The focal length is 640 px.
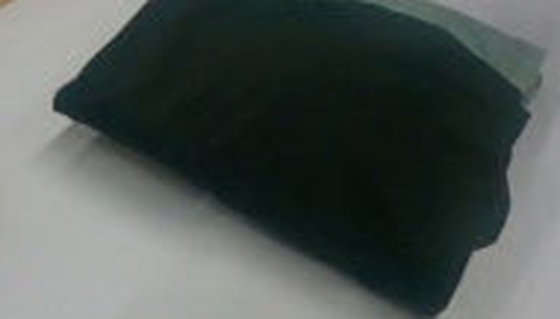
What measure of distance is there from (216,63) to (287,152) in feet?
0.19

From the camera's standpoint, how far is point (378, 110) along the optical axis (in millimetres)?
266

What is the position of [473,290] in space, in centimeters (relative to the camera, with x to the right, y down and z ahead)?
(8.0, 5.4, 27.2)

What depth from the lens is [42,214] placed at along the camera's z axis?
0.31 metres

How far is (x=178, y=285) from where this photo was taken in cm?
27.9

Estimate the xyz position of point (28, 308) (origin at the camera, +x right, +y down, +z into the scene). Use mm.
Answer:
(-110, 65, 274)

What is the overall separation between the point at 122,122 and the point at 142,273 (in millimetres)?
72

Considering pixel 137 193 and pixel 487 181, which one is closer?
pixel 487 181

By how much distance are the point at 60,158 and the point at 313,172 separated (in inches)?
6.06

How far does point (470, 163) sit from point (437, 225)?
2.9 cm

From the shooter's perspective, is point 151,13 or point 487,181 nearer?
point 487,181

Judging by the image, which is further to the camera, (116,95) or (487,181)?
(116,95)

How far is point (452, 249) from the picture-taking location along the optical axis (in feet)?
0.82

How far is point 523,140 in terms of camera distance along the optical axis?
0.33 metres

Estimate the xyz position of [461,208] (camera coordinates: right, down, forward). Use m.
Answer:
(0.070, 0.019, 0.252)

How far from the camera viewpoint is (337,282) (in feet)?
0.91

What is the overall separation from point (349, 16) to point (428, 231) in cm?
11.1

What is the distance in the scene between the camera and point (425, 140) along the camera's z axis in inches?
10.25

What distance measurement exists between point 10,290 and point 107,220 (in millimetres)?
54

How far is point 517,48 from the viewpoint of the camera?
0.33 metres

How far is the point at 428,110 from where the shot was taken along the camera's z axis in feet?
0.87
